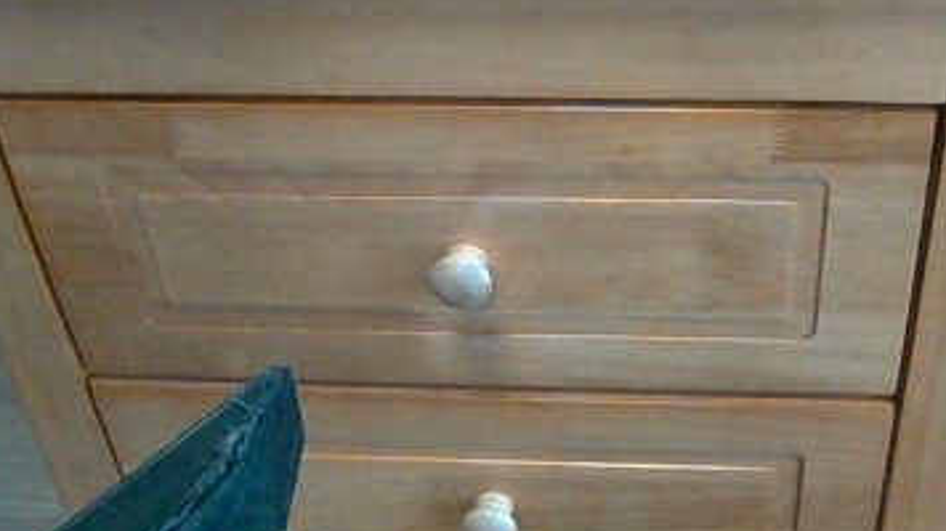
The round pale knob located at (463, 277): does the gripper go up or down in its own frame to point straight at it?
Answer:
down
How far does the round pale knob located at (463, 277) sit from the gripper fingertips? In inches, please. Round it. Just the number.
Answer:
13
